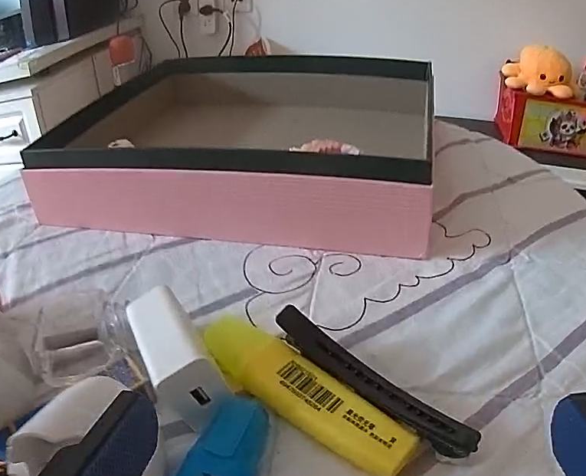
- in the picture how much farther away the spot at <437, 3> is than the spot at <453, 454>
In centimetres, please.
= 101.7
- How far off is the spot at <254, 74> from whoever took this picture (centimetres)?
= 46.4
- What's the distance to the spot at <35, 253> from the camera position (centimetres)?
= 29.1
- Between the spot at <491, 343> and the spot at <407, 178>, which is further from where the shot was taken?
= spot at <407, 178>
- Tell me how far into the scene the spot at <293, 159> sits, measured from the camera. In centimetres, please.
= 24.9
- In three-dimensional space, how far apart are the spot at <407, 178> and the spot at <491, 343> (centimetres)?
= 9.3
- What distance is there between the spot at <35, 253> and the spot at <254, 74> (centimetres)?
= 28.1
